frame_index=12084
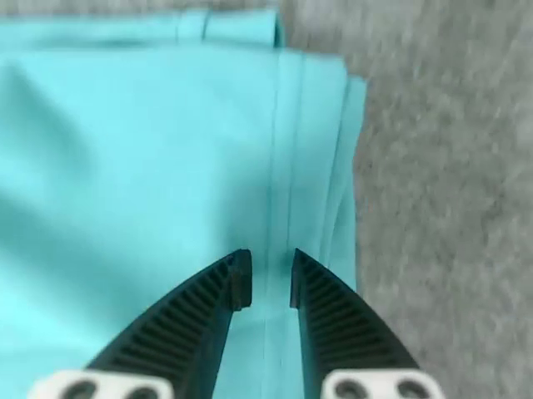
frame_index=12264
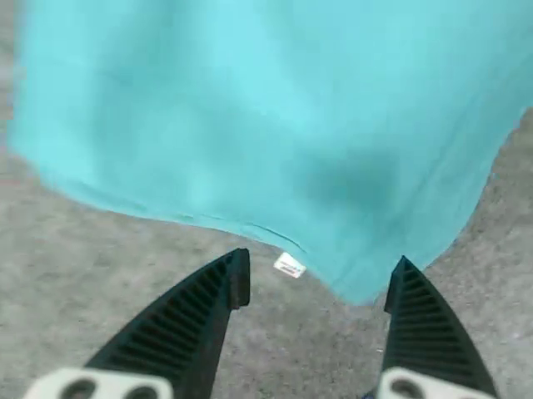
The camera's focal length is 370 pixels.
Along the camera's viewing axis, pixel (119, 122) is 163 mm out.
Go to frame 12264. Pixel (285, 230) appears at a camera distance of 186 mm.
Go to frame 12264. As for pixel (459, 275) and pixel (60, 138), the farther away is pixel (459, 275).
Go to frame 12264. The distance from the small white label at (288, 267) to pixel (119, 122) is 106 mm.
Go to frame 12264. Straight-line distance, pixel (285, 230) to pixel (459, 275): 97 mm.
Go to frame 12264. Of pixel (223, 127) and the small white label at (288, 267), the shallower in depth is pixel (223, 127).
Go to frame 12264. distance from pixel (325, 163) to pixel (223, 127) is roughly 49 mm
